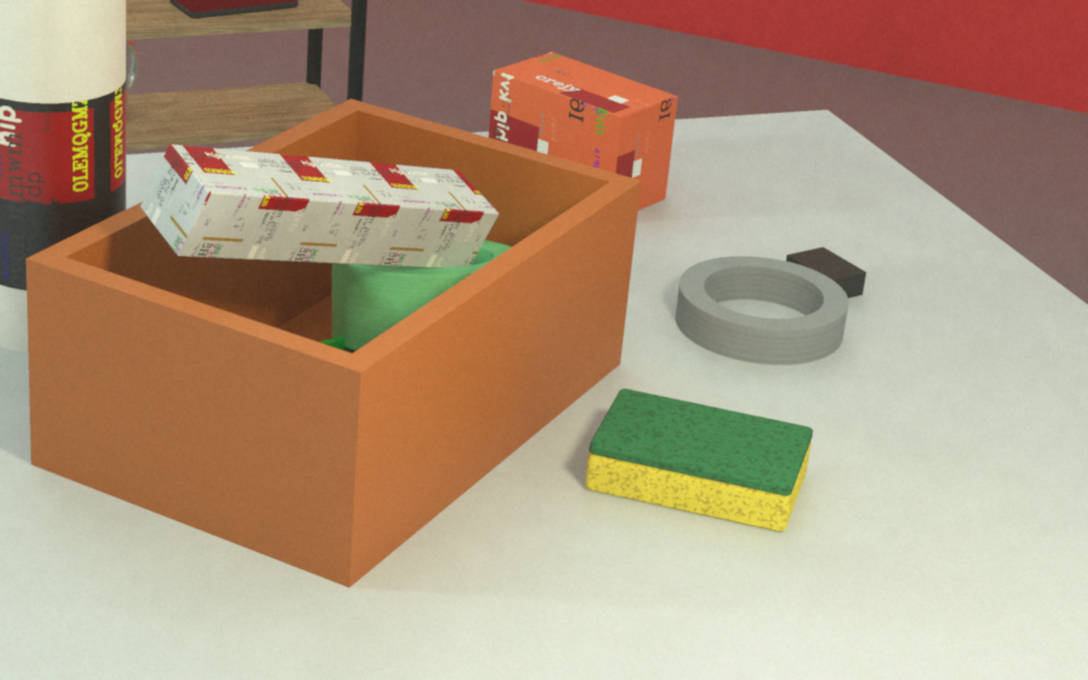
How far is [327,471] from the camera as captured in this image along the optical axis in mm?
1038

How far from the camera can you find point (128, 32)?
2.59 metres

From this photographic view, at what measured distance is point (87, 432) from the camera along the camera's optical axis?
3.635 feet

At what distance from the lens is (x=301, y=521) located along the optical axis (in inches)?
41.68

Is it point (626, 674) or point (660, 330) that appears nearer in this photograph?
point (626, 674)

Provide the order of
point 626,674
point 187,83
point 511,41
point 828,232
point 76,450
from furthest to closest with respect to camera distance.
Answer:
point 511,41 > point 187,83 > point 828,232 > point 76,450 > point 626,674

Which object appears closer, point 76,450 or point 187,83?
point 76,450

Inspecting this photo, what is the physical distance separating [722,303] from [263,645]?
0.48 meters

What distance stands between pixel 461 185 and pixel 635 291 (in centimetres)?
22.2

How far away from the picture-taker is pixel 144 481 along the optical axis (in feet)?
3.61

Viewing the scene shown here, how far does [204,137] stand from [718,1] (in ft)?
6.83

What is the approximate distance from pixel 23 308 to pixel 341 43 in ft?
10.44

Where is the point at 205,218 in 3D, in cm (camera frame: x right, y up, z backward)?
(-16.8, 6.0, -106.7)

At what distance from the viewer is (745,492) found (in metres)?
1.14

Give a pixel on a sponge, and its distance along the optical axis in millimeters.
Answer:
[699,459], 1146 millimeters

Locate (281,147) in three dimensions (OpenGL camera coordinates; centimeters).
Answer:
(-15.2, 11.1, -124.5)

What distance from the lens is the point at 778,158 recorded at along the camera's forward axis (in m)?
1.63

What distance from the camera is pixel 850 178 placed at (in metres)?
1.60
